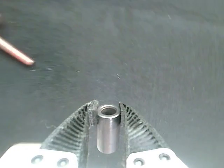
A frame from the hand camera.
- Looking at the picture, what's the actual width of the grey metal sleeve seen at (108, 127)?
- 17 mm
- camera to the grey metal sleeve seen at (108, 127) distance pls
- 117 mm
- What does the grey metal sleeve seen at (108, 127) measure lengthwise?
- 39 mm
